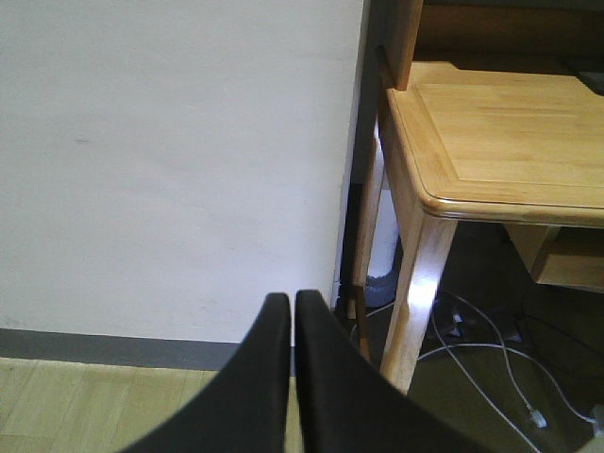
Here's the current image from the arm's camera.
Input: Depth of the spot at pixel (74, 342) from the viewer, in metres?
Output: 1.115 m
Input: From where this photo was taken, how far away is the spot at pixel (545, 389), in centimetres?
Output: 115.1 cm
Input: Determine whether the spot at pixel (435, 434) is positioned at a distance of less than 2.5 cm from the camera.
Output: no
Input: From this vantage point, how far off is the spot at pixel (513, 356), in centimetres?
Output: 123.1 cm
